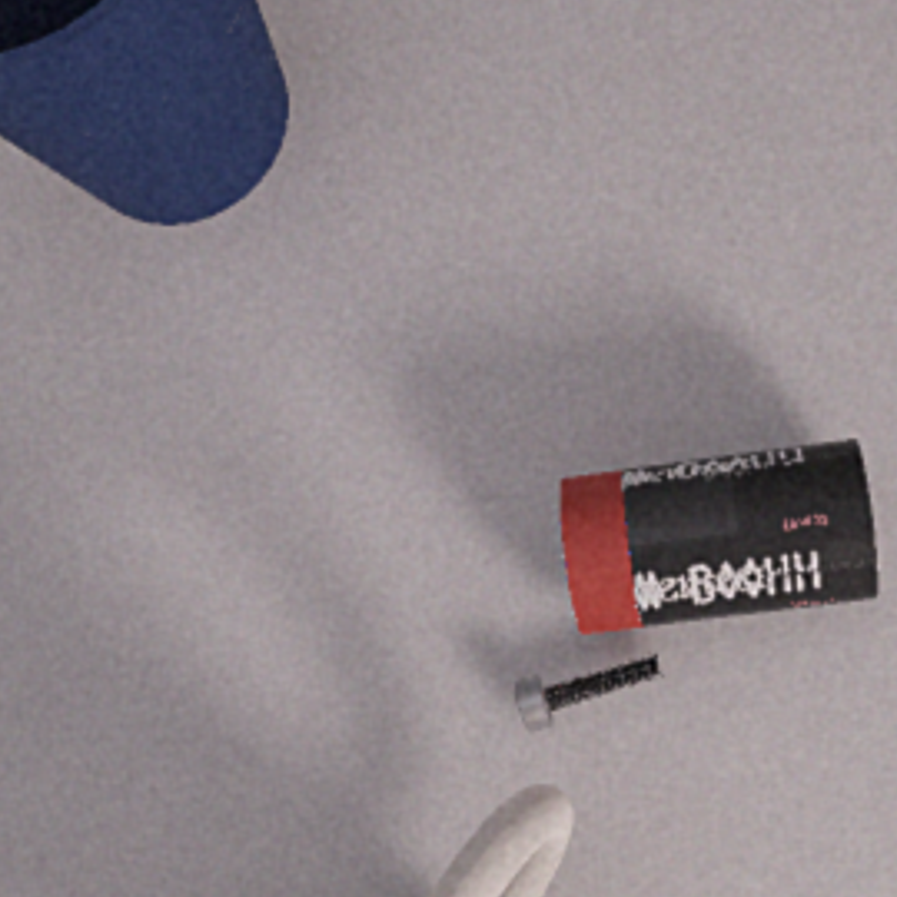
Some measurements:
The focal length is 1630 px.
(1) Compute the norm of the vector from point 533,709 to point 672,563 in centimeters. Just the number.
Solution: 4.5
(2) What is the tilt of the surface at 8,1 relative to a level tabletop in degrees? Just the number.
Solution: 83
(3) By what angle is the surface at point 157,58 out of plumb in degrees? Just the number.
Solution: 7
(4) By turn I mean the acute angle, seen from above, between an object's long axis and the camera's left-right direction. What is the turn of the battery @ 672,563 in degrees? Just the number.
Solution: 5
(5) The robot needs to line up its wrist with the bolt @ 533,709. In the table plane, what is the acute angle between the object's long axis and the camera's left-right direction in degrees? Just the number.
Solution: 16
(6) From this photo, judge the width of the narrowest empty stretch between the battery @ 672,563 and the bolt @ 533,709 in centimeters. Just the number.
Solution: 0.6
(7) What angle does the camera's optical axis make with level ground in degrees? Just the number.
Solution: 72
